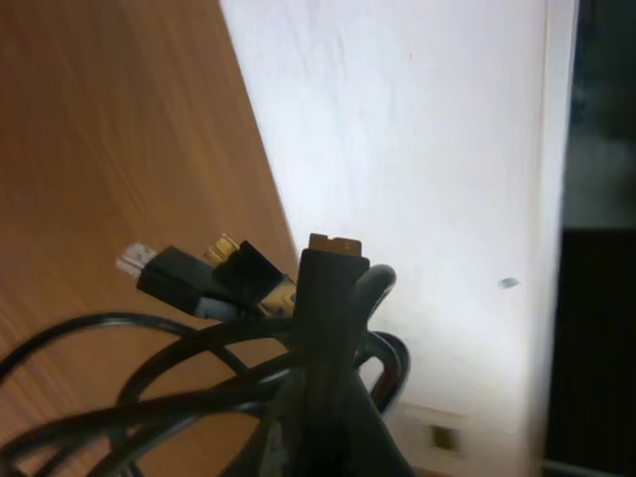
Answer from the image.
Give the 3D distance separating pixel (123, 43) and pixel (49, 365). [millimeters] Roughly 303 mm.
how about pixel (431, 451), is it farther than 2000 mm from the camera no
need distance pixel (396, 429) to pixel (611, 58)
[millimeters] That's roughly 2581 mm.
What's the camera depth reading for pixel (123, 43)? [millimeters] 418 mm from the camera.
